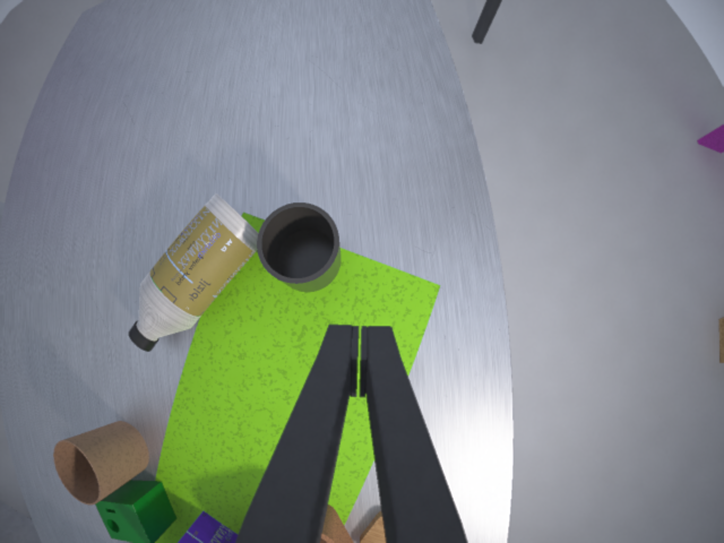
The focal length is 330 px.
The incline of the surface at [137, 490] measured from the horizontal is 90°.
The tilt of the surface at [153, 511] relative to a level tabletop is 90°.
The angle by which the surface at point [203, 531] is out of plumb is 0°.
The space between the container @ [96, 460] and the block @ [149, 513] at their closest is 0.4in.
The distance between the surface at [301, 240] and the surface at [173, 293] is 5.2in.
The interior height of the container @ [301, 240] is 2.6in.
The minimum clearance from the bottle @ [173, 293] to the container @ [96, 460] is 4.3in.
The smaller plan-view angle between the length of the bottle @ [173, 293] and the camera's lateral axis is 49°.
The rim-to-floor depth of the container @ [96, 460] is 3.6in.
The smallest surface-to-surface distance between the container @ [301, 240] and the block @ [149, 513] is 10.9in.
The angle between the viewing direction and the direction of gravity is 9°.
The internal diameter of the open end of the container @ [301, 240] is 2.2in.
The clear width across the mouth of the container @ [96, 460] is 2.6in.
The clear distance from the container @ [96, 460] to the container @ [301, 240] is 9.7in.
